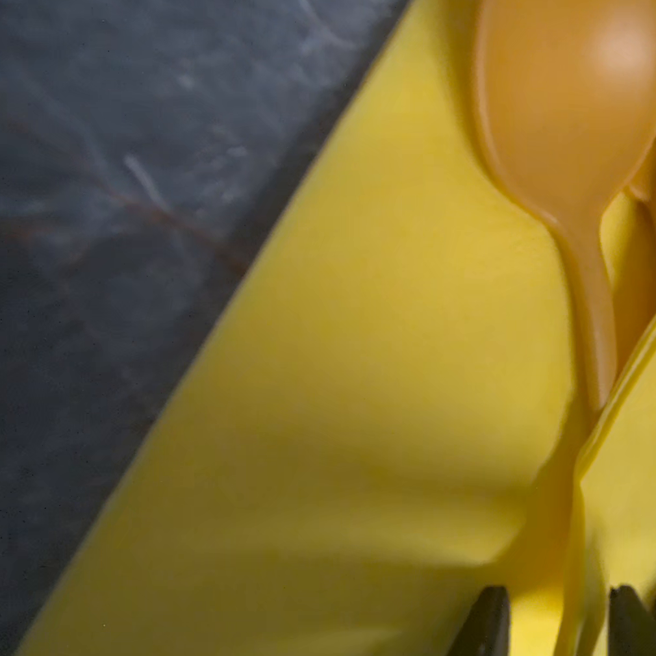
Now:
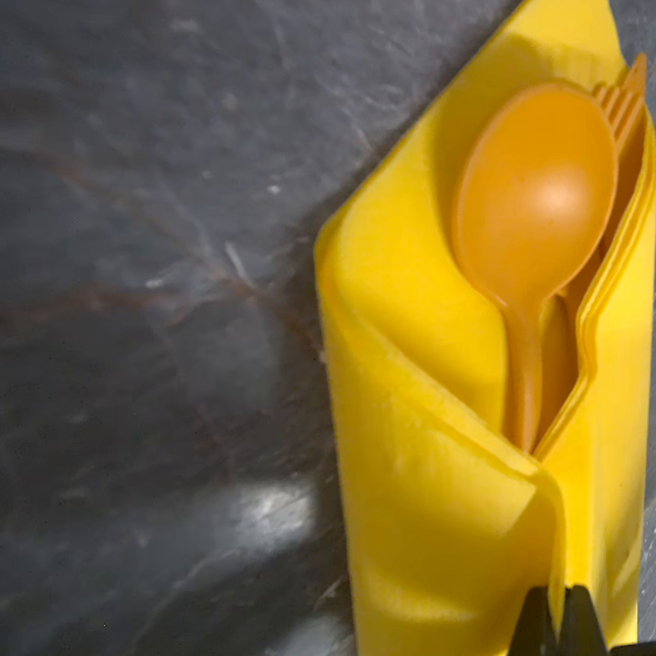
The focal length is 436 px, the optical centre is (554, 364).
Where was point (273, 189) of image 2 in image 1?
[185, 80]
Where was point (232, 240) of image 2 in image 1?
[134, 152]
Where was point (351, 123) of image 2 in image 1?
out of view
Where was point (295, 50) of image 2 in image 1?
out of view
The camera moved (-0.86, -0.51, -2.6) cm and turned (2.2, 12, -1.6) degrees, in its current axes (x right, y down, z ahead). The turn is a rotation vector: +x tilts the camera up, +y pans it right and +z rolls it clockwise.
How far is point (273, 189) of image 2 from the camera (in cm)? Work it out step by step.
Same point in image 1: (185, 80)
Lens distortion: small, but non-square pixels can throw off triangulation
Depth by eye ≈ 6.9 cm
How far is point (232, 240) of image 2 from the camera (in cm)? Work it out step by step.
Same point in image 1: (134, 152)
Lens distortion: small, but non-square pixels can throw off triangulation
Depth by eye ≈ 6.6 cm
